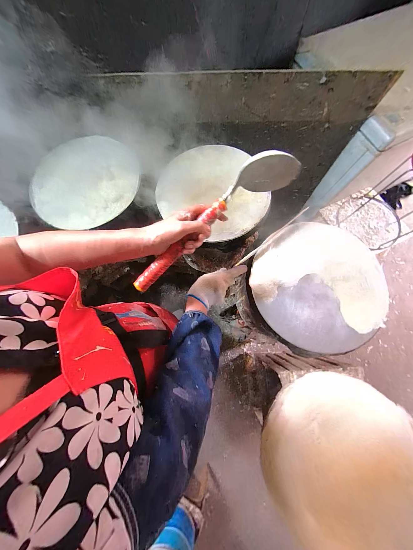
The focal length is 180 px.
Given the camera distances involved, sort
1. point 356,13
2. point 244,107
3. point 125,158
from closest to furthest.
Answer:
point 125,158
point 244,107
point 356,13

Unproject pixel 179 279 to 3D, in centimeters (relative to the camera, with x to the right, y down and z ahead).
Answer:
(-20.8, 3.3, 140.0)

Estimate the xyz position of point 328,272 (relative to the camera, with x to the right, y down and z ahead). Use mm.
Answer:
(357, -6, 527)

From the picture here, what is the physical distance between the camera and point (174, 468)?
19.5 centimetres

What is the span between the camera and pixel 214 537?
1.034 m

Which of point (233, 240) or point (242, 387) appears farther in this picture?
point (242, 387)

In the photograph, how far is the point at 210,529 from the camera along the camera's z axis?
1.072 m

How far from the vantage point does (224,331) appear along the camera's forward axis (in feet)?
4.346

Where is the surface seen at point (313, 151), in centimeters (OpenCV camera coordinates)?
(55.3, -63.7, 92.8)

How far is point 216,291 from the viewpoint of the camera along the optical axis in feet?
1.511

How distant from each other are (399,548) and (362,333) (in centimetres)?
45.6

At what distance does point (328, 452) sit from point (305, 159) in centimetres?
121.7

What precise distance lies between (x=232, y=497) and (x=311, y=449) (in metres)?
1.180

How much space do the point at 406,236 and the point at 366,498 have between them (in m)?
1.284

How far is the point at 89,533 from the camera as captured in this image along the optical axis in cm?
13.3

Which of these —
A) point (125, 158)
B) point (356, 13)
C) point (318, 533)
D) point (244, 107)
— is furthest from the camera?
point (356, 13)

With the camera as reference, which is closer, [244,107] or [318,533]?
[318,533]

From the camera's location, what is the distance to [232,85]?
654 millimetres

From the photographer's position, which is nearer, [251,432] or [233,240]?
[233,240]

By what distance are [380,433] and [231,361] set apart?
0.875m

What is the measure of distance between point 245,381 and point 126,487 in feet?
3.992

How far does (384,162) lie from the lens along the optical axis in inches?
37.53

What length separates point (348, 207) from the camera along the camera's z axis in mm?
1140
